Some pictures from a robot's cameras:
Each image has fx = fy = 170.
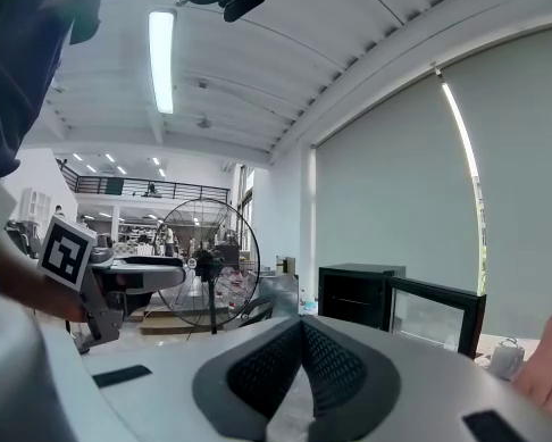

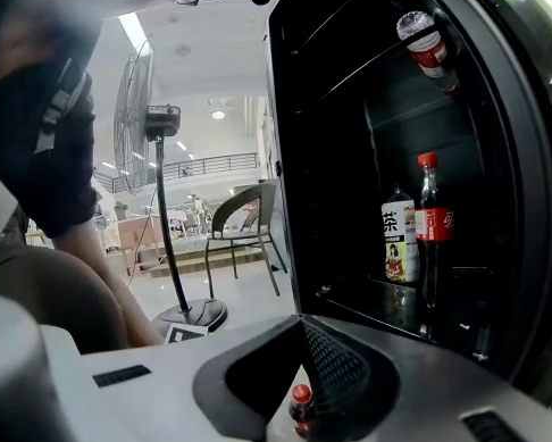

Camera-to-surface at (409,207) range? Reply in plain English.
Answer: About 0.29 m from the camera.
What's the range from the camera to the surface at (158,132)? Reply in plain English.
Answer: The depth is 0.78 m.
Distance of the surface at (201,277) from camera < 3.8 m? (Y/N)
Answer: Y
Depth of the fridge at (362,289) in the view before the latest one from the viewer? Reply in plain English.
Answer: That's 0.78 m.
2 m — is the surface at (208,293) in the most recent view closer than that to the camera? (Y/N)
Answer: Y
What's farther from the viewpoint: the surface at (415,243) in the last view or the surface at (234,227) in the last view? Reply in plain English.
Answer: The surface at (234,227) in the last view is more distant.
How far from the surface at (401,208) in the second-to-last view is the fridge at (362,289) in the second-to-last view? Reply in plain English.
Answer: It's about 0.82 m.
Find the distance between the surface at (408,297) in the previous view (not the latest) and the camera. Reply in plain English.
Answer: Maybe 0.46 m.
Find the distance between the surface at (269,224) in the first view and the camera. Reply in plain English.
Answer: 3.21 m from the camera.
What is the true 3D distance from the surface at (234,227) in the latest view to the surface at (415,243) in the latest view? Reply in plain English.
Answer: About 2.24 m, straight-line.
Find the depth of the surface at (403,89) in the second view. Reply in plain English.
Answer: Maybe 0.32 m.
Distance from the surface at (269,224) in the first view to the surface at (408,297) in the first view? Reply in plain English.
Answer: Roughly 2.82 m.
